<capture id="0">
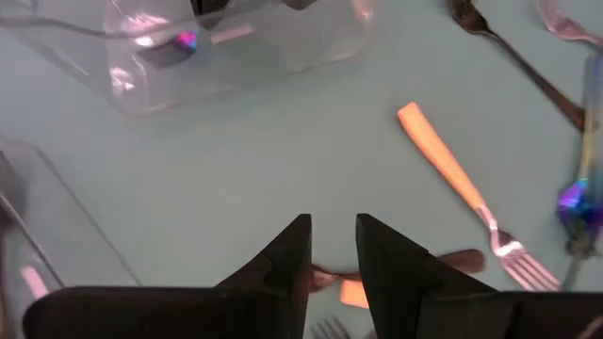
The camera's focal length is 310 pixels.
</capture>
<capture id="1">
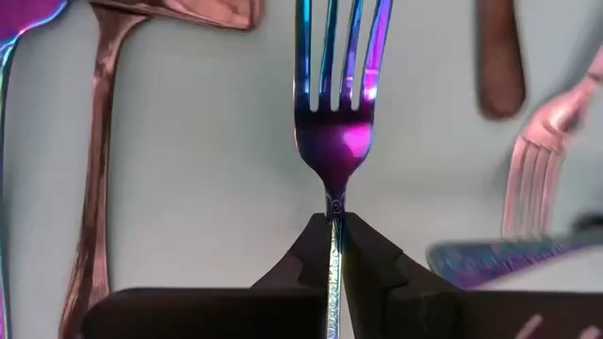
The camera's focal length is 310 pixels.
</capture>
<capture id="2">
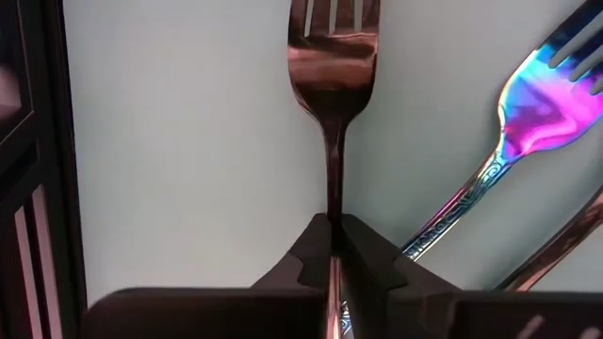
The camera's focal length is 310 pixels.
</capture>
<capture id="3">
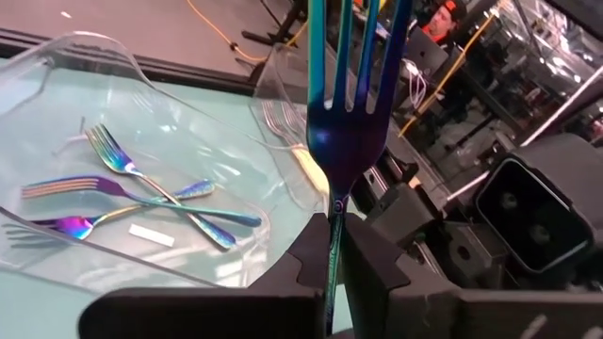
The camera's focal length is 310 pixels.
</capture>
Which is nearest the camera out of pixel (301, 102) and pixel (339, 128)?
Pixel (339, 128).
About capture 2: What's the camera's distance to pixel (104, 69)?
0.117 m.
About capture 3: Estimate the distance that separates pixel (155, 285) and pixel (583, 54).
3.449 m.
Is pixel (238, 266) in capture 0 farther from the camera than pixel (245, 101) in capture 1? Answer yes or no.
Yes.
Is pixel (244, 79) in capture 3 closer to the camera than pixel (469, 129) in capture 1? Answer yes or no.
No.
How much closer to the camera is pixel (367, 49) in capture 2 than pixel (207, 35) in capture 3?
2.206 m.
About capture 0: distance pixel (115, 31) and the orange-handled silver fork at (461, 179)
0.349 m.
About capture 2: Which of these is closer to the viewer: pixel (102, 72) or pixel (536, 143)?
Pixel (536, 143).
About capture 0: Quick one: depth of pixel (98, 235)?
0.255 m.
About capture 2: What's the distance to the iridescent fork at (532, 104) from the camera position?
0.083 m.
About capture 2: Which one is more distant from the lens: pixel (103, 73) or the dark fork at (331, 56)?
Pixel (103, 73).
